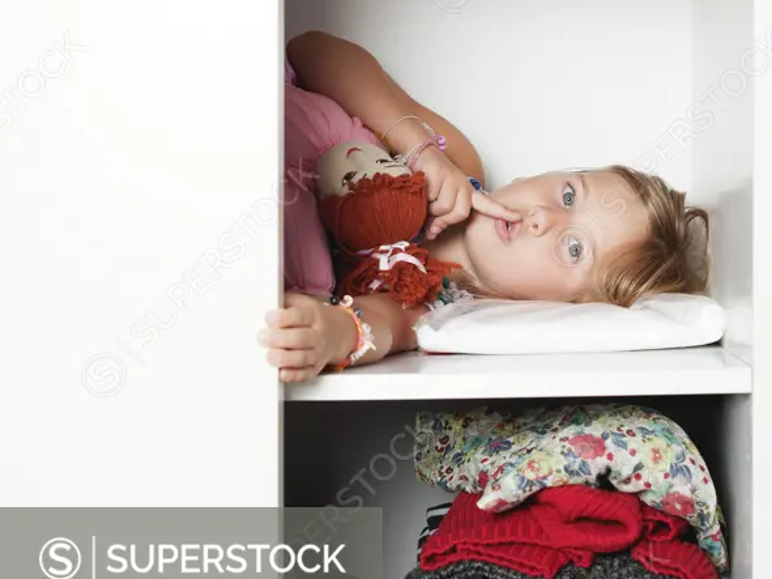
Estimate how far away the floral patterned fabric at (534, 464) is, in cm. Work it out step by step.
Endpoints: (415, 421), (719, 503)
Real size ≈ 30.9 cm
Size in pixels = √((719 - 415)² + (503 - 421)²) = 315 px
Focal length ≈ 1110 px
Depth = focal length × real size / size in pixels = 1110 × 30.9 / 315 = 108.9 cm
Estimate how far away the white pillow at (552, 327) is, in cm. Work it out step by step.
Endpoints: (416, 329), (726, 321)
Real size ≈ 31.5 cm
Size in pixels = √((726 - 416)² + (329 - 321)²) = 310 px
Depth = focal length × real size / size in pixels = 1110 × 31.5 / 310 = 112.8 cm
